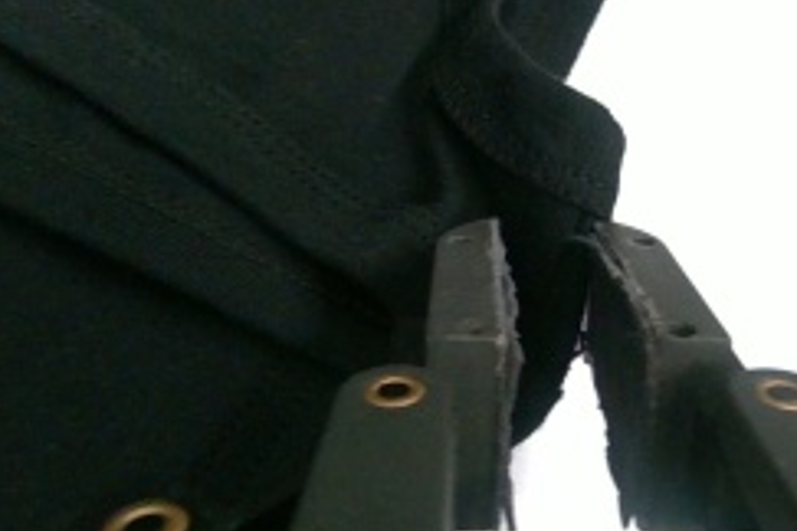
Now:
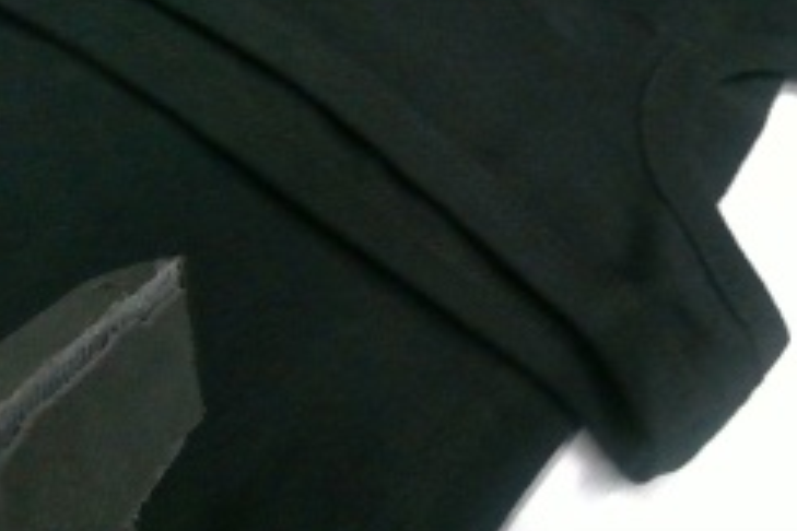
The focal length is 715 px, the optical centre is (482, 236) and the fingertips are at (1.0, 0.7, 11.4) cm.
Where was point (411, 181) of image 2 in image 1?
[132, 128]
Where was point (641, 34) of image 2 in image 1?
out of view
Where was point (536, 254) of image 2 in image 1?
[313, 206]
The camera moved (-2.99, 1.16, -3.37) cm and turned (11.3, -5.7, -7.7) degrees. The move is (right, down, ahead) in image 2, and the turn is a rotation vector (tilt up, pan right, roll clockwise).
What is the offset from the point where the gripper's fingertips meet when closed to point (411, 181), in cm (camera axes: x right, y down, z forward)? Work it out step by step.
Match in image 1: (132, 128)
Lens distortion: small
Without the rotation = (132, 128) rotated by (-11.3, 5.7, 7.7) degrees = (228, 232)
Disparity in x = 228 - 411 = -183 px
Pixels from centre = 228 - 482 = -254 px
Depth = (focal length × move right - pixels from centre × move ahead) / disparity = (715 × (-2.99) - (-254) × (-3.37)) / (-183) = (-2137.85 - 855.98) / (-183) = -2993.83 / (-183) = 16.4 cm
Right of the camera = (x - centre x) × depth / focal length = (411 - 482) × 16.4 / 715 = -1.6 cm
Down from the camera = (y - centre y) × depth / focal length = (181 - 236) × 16.4 / 715 = -1.3 cm
Offset = (right, down, depth) - fingertips = (-1.6, -1.3, 16.4) - (1.0, 0.7, 11.4) = (-2.6, -2.0, 5.0) cm
Would the fingertips close on that exact spot? no
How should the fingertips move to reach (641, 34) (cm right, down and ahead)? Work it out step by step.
Match in image 1: out of view, so can't triangulate
Depth by eye ≈ 21.9 cm
Right of the camera = (x - centre x) × depth / focal length = (641 - 482) × 21.9 / 715 = 4.9 cm
Down from the camera = (y - centre y) × depth / focal length = (34 - 236) × 21.9 / 715 = -6.2 cm
Offset = (right, down, depth) - fingertips = (4.9, -6.2, 21.9) - (1.0, 0.7, 11.4) = (3.9, -6.9, 10.5) cm
Would the fingertips close on that exact spot? no
